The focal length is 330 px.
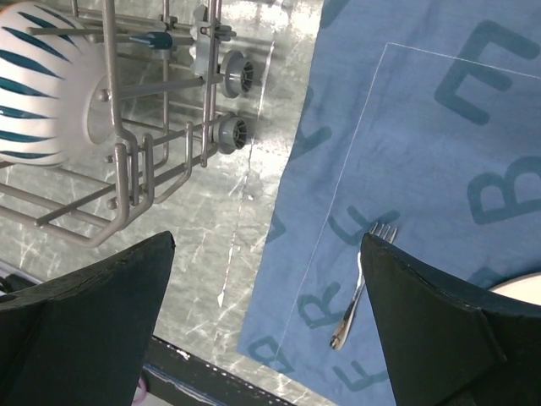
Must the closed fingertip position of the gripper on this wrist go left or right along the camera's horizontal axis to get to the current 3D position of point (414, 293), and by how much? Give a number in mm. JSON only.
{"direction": "right", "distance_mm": 43}

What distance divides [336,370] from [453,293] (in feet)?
1.078

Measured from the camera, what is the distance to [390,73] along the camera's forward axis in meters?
0.239

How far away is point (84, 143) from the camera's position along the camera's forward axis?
0.767 feet

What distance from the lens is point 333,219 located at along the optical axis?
0.295m

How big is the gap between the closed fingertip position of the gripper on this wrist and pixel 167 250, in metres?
0.043

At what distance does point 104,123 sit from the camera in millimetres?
242

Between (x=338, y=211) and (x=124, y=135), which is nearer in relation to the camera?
(x=124, y=135)

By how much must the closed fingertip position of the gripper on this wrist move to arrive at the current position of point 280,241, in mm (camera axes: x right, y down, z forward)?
(9, 21, 175)

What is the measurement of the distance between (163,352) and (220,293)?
0.161m

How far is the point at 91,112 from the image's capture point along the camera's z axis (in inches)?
8.89

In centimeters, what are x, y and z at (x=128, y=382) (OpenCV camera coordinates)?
(-4.9, 6.0, 10.9)

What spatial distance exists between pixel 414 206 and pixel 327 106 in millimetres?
106

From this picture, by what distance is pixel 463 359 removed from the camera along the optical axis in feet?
0.220

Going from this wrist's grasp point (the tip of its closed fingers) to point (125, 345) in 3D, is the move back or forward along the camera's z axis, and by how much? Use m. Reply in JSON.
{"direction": "back", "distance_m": 0.043}

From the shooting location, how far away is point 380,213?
0.911 ft

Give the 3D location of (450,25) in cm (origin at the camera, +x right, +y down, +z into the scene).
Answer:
(11.6, -11.7, 21.8)

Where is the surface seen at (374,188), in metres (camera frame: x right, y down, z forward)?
(0.080, -0.011, 0.273)

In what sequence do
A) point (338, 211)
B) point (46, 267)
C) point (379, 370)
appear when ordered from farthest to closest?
point (46, 267)
point (379, 370)
point (338, 211)

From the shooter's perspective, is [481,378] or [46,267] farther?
[46,267]

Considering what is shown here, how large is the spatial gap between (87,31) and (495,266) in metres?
0.344

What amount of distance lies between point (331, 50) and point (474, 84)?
0.102 meters

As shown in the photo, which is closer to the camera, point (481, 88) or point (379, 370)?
point (481, 88)

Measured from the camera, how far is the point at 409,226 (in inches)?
10.80

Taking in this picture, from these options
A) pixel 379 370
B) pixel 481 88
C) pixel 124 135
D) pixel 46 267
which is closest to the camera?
pixel 124 135

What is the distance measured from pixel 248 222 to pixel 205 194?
52 mm

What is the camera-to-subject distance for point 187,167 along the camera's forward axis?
0.238 metres
